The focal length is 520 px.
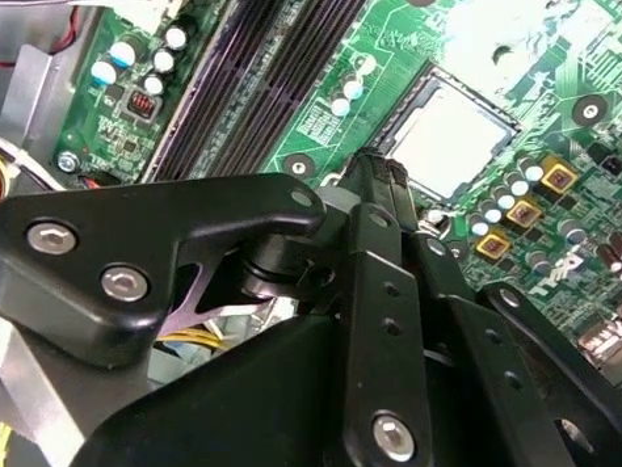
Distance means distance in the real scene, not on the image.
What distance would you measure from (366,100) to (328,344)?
117 mm

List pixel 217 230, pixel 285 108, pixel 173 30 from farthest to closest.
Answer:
1. pixel 285 108
2. pixel 173 30
3. pixel 217 230

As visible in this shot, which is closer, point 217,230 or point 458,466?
point 458,466

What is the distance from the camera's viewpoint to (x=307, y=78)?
170 millimetres

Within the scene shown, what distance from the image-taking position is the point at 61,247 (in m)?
0.073

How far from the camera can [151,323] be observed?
0.071 meters

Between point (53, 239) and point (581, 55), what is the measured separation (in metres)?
0.168

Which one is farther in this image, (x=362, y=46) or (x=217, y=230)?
(x=362, y=46)

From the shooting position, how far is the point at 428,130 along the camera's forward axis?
0.178m

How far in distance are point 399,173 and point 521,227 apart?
75mm

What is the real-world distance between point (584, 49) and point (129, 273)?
0.162 metres

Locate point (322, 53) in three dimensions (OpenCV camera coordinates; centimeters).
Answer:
(0.4, -5.8, 16.5)

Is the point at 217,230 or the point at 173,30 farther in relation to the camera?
the point at 173,30

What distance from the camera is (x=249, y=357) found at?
7.4 centimetres

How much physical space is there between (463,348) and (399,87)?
111mm

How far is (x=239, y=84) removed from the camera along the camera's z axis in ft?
0.562

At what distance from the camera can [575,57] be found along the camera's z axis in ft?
0.546

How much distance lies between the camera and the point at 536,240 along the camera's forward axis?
21.0 centimetres

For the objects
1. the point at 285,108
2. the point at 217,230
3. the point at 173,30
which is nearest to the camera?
the point at 217,230

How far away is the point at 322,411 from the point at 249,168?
130 mm

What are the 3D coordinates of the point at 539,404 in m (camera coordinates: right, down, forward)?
(0.037, 0.027, 0.082)

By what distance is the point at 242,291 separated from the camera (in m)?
0.112

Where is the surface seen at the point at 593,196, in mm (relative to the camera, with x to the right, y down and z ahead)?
(111, -15, 197)
